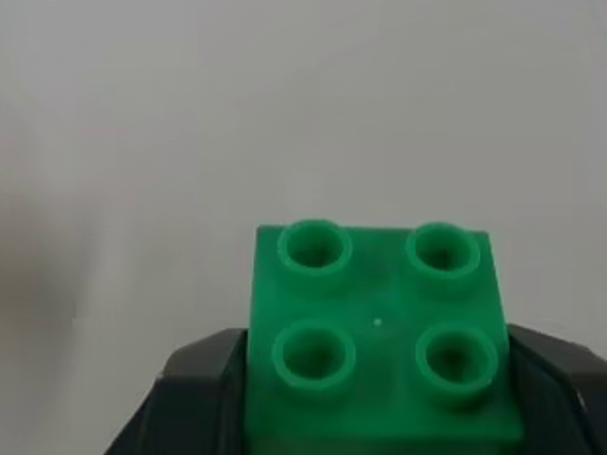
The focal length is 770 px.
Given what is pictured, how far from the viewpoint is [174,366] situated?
0.264 ft

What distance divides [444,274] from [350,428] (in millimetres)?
22

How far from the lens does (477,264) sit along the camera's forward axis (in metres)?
0.09

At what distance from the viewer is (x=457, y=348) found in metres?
0.09

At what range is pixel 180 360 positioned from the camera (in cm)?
8.3

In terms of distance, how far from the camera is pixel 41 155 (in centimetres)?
16.6

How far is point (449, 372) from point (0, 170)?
11.3cm

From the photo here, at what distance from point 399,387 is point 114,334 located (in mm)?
62

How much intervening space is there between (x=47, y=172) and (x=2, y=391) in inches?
2.11

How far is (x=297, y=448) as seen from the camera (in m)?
0.08

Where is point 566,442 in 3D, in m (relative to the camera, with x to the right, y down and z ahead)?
(0.025, 0.020, 0.071)

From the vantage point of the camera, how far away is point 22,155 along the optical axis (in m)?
0.17

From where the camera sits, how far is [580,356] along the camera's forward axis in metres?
0.08

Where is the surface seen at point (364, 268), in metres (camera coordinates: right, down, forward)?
(0.008, 0.005, 0.096)

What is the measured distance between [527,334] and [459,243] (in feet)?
0.05

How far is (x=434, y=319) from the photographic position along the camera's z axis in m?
0.09

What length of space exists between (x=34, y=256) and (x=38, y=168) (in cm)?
2.5

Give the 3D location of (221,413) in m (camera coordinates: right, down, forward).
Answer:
(-0.008, 0.018, 0.072)
